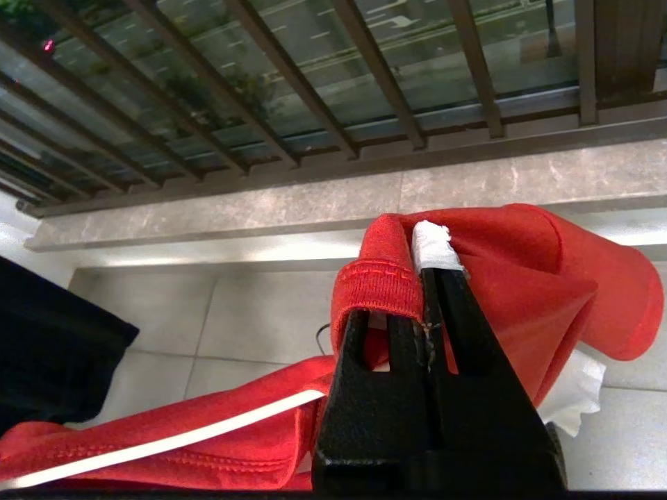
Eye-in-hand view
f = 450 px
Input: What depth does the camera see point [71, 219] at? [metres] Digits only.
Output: 1.334
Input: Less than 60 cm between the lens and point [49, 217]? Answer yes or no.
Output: No.
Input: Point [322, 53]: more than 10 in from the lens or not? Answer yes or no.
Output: Yes.
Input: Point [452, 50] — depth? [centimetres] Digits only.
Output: 59.9
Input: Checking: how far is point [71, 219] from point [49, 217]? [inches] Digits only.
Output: 4.3
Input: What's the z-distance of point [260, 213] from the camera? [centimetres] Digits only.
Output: 96.2
